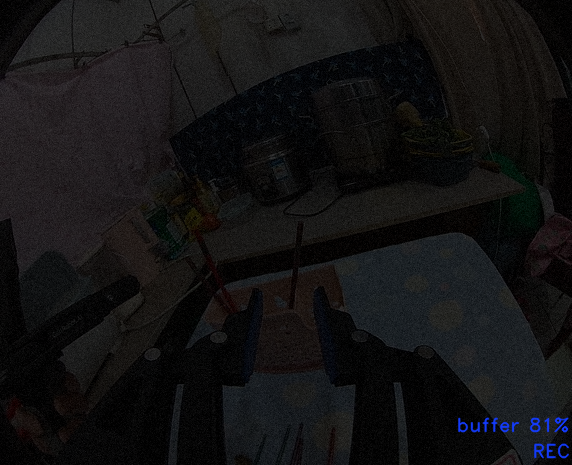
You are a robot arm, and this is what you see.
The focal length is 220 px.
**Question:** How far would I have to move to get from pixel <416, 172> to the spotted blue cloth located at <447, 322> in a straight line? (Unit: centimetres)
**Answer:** 53.8

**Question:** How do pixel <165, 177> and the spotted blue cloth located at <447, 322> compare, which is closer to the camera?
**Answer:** spotted blue cloth located at <447, 322>

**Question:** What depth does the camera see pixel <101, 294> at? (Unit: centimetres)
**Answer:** 12.0

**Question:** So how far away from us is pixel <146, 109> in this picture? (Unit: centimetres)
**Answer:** 83.0

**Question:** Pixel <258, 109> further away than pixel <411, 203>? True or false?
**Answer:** True

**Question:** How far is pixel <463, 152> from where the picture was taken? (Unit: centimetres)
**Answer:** 44.4

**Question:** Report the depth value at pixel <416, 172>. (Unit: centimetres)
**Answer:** 62.3

